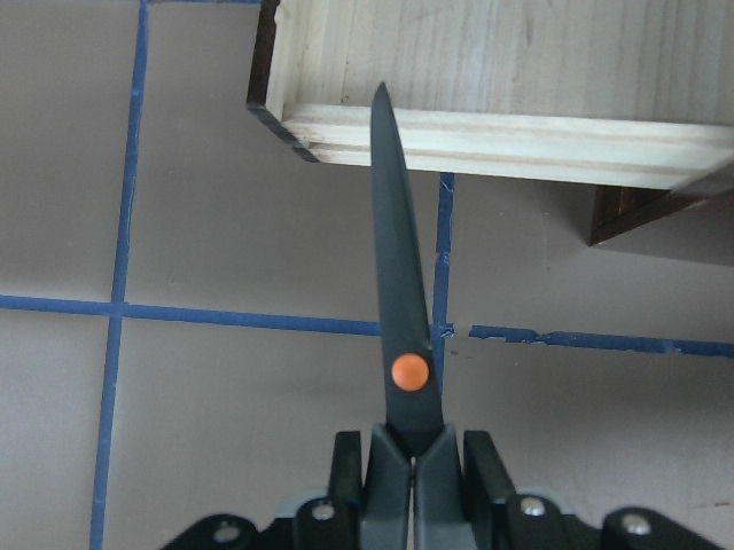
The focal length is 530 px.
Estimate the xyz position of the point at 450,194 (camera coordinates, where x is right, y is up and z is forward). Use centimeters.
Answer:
(5.6, 5.8, 38.3)

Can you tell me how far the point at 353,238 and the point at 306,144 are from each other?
12.3 centimetres

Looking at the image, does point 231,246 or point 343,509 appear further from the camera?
point 231,246

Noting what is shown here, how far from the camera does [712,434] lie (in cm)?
35.7

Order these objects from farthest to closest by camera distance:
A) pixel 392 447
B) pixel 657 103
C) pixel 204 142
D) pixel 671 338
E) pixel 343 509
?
pixel 204 142 > pixel 671 338 > pixel 657 103 > pixel 392 447 > pixel 343 509

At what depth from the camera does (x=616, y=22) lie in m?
0.237

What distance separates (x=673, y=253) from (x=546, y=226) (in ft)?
0.287

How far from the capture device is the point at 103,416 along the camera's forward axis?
0.391 metres

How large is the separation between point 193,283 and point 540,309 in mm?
252

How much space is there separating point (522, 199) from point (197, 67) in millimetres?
264

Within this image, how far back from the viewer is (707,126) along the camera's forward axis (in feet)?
0.687

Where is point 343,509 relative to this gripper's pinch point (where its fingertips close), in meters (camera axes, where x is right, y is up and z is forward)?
(-0.018, 0.008, -0.047)

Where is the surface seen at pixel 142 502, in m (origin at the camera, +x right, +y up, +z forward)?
(-0.166, -0.166, 0.384)

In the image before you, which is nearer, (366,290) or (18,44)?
(366,290)

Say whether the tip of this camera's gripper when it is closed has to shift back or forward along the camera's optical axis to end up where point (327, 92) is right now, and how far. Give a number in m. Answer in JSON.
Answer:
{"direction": "forward", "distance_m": 0.087}

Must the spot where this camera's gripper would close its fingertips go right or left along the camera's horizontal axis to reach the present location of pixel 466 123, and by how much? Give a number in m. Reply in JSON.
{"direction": "right", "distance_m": 0.028}

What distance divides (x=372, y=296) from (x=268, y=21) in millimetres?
206

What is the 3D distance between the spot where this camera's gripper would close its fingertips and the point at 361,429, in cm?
22.2

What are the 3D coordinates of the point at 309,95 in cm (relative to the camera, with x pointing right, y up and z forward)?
(-2.9, 8.3, 24.7)

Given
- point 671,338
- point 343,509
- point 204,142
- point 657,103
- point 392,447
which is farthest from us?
point 204,142

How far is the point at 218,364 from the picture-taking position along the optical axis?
0.387m

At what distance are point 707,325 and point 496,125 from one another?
0.246 meters

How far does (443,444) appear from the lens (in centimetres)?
14.7

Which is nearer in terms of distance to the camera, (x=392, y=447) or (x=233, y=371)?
(x=392, y=447)

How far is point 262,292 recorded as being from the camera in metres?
0.389

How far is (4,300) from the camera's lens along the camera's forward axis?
40.3 cm

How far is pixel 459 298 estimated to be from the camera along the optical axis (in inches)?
14.85
